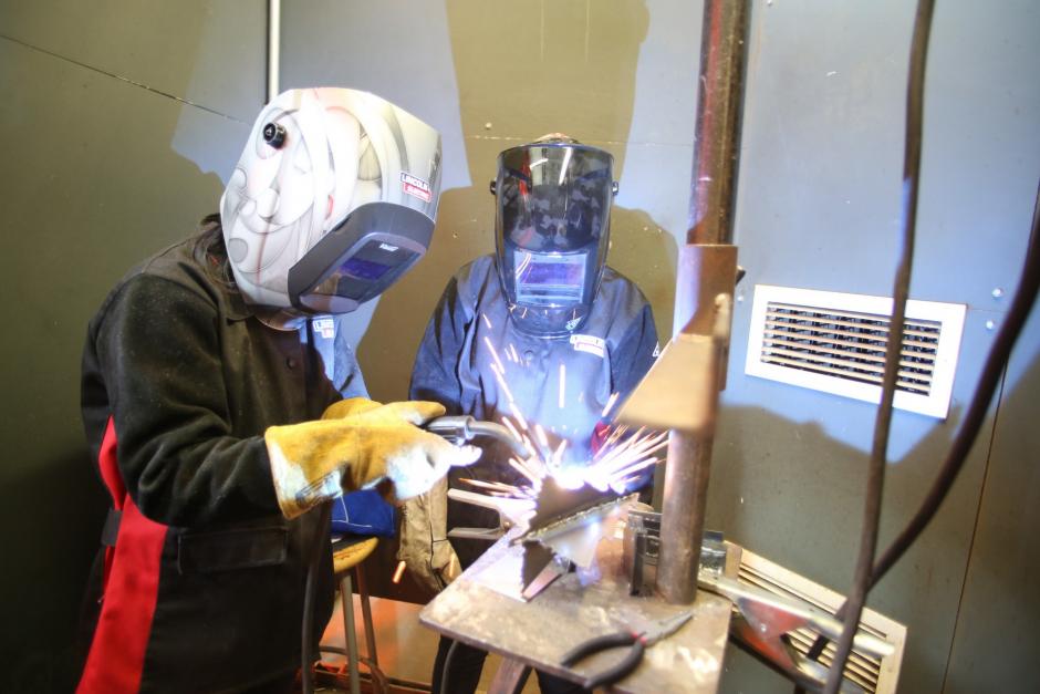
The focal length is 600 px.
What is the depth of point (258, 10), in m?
1.447
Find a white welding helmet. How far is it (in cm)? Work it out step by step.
Position in the image: (329, 199)
Edge pixels: (253, 303), (399, 109)
Size in pixels = √((399 − 253)² + (303 − 109)²) = 243 px
Real size ≈ 33.7 cm
Distance = focal length × real size / size in pixels = 600 × 33.7 / 243 = 83.2 cm
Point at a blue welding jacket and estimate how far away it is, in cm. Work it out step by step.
Position in the image: (529, 371)
Edge pixels: (412, 397), (653, 318)
Size in pixels = √((653 − 412)² + (397 − 318)²) = 254 px
Real size ≈ 51.7 cm
Distance = focal length × real size / size in pixels = 600 × 51.7 / 254 = 122.1 cm
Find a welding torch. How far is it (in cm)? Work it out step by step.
Position in the image: (474, 430)
Edge pixels: (427, 422), (526, 446)
Size in pixels = √((526 − 427)² + (446 − 422)²) = 102 px
Real size ≈ 14.5 cm
Distance = focal length × real size / size in pixels = 600 × 14.5 / 102 = 85.3 cm
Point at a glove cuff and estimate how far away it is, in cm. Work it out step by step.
Position in the image: (298, 483)
Edge pixels: (263, 439), (322, 501)
Size in pixels = √((322 − 263)² + (501 − 439)²) = 86 px
Real size ≈ 10.3 cm
Distance = focal length × real size / size in pixels = 600 × 10.3 / 86 = 71.9 cm
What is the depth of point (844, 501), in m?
1.127
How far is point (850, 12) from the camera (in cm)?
110.5
